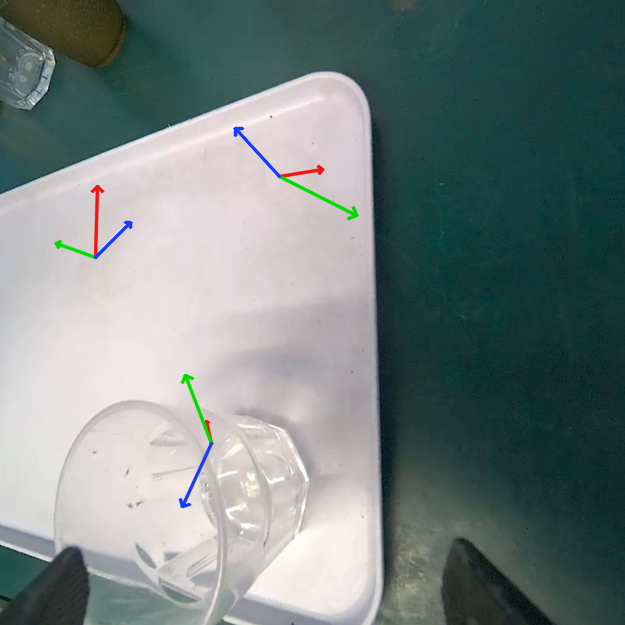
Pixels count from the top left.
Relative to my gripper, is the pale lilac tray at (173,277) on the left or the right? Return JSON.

{"value": "left"}

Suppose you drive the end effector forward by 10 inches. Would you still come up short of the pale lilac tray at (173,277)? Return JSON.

{"value": false}

